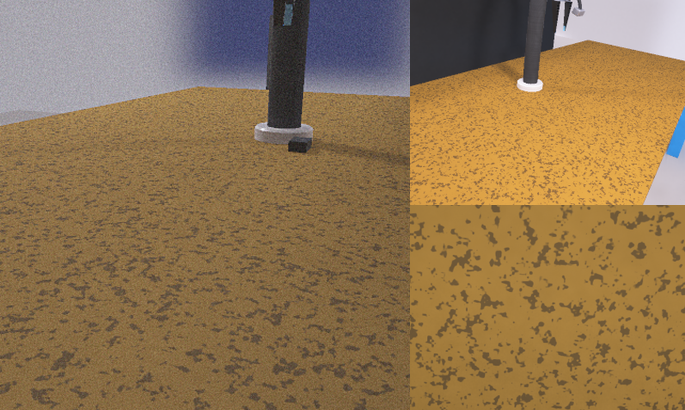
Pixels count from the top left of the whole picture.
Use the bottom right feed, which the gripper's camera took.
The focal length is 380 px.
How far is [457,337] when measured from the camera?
0.250m

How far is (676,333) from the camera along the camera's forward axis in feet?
0.876

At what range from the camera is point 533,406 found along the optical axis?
0.900 ft

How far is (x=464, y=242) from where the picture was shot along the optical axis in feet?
0.756

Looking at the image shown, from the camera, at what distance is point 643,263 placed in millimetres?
248

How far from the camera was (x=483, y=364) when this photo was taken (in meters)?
0.259

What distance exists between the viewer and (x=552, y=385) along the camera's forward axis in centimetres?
27.0

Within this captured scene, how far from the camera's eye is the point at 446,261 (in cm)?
23.3

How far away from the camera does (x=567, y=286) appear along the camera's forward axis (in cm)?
24.7
